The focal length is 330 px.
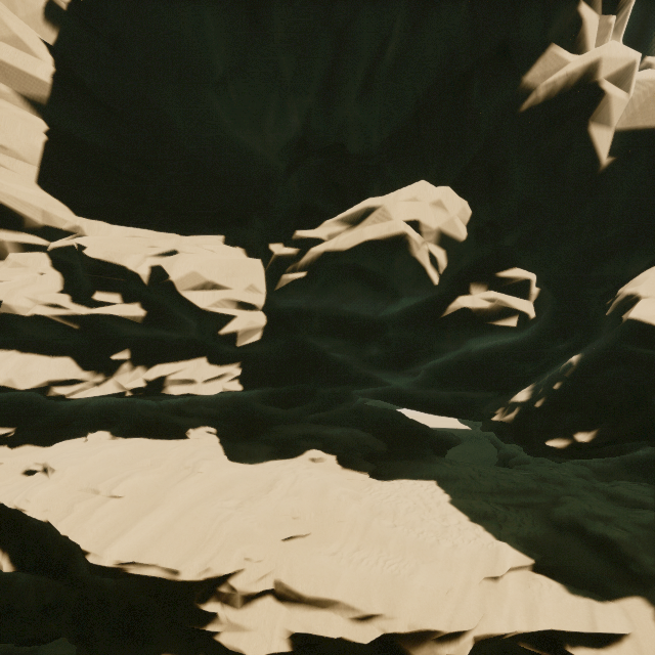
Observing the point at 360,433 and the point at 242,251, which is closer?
the point at 242,251

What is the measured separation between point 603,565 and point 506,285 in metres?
8.40

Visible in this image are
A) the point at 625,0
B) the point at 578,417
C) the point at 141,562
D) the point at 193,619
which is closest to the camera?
the point at 141,562

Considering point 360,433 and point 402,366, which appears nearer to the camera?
point 402,366

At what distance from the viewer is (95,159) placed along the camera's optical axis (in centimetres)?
1415

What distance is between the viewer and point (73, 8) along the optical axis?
524 inches

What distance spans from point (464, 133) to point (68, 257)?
15.5 meters

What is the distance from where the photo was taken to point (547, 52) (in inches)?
404

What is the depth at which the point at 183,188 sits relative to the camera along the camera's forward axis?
15734mm

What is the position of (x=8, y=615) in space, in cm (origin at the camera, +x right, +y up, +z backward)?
(-1147, -1036, -1178)

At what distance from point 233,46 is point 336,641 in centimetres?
2097

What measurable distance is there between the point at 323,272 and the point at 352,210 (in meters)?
2.36

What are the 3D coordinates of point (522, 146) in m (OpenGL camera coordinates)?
(6.54, 6.06, -10.98)

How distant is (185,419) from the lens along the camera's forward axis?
45.3ft

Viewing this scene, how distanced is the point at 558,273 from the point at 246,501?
46.5 feet

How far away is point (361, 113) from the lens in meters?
13.3

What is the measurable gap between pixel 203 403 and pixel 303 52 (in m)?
15.3

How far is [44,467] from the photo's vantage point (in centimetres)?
1114

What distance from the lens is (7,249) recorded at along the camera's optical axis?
39.8 ft

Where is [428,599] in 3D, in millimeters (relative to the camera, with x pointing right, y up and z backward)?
(2368, -6381, -7691)

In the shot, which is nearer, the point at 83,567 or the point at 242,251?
the point at 83,567

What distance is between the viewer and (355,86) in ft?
42.1

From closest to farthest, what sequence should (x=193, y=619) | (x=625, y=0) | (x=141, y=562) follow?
(x=141, y=562), (x=193, y=619), (x=625, y=0)
